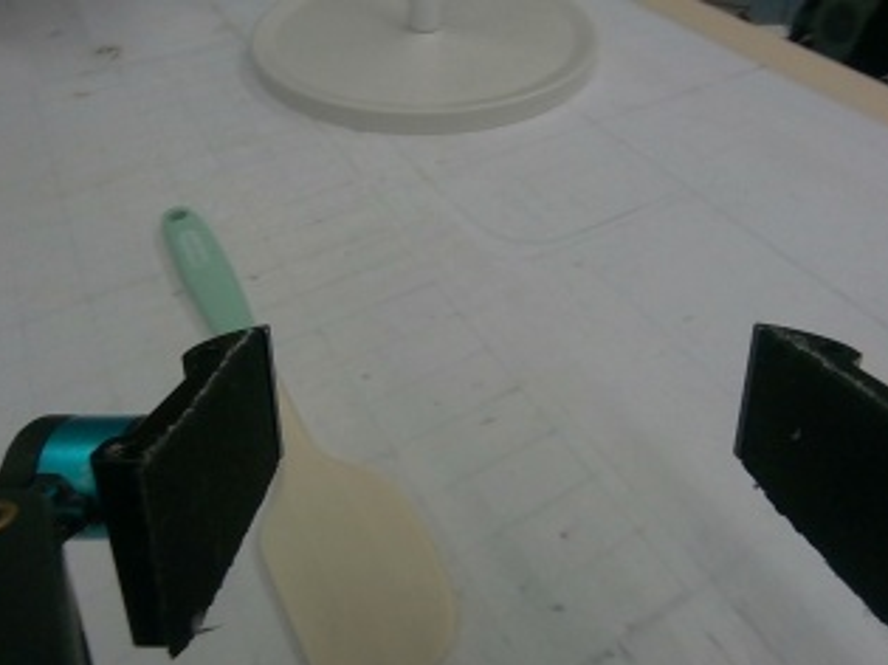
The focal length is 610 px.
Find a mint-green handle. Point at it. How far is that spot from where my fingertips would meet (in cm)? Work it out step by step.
Where the fingertips would meet: pixel (492, 384), depth ≈ 11.2 cm
Mint-green handle: pixel (198, 257), depth ≈ 24.4 cm
Ahead = object depth - fingertip depth = 24.4 - 11.2 = 13.2 cm
Right of the fingertips ≈ -10.6 cm
Down from the fingertips ≈ -4.1 cm
Straight-line distance = √(ahead² + right² + down²) = √(13.2² + (-10.6)² + (-4.1)²) = 17.4 cm
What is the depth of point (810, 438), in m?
0.086
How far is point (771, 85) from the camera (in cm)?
34.3
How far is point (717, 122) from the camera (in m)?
0.316
